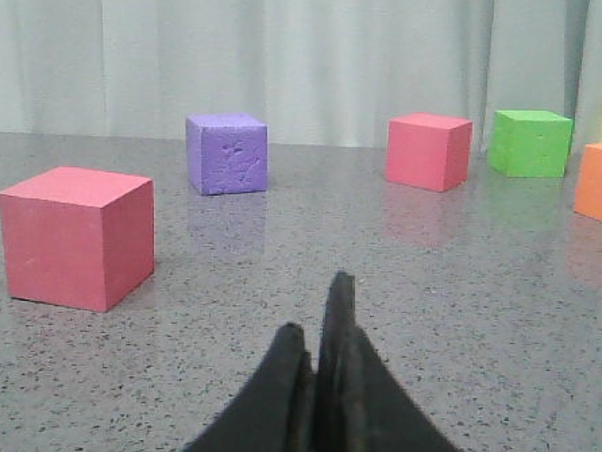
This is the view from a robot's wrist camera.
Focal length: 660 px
farther from camera (the spot at <560, 96> vs the spot at <110, 437>): the spot at <560, 96>
extra depth of the spot at <69, 24> over the spot at <132, 311>: 14.4 inches
the spot at <292, 439> z distance from camera: 3.3 inches
the spot at <554, 6> depth value: 28.5 inches
depth to the spot at <259, 85>: 29.6 inches
